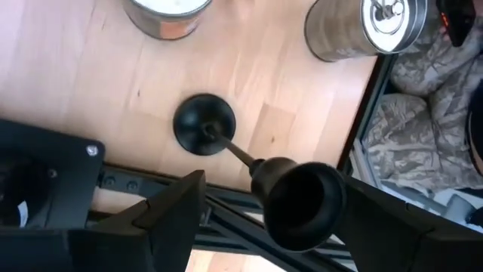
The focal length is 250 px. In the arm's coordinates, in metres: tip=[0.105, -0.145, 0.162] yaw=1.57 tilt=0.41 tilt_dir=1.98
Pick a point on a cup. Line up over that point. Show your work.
Cup: at (302, 204)
Spot straight below the gripper: (266, 181)
Error right in the image: about 0.003 m
Error up in the image: about -0.001 m
Image right, in the arm's axes = (cos(yaw), sin(yaw)) = (cos(1.57), sin(1.57)) = (0.001, 1.000)
Image up, in the arm's axes = (-sin(yaw), cos(yaw)) = (-1.000, 0.001)
Move = error right * image right + error up * image up = 0.003 * (0.001, 1.000) + (-0.001) * (-1.000, 0.001) = (0.001, 0.003) m
New position = tip + move = (0.105, -0.145) + (0.001, 0.003) = (0.106, -0.142) m
Length of the move = sqrt(0.001^2 + 0.003^2) = 0.003 m
Lined up to begin with (within 0.02 m)? 0.003 < 0.02, so yes
